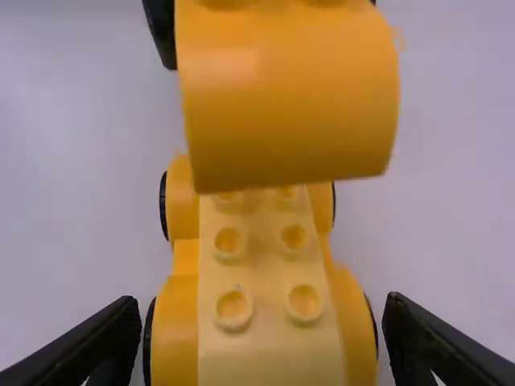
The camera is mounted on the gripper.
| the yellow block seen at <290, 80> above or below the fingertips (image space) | above |
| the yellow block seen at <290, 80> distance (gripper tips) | 7.1 cm |
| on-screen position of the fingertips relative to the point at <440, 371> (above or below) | above |
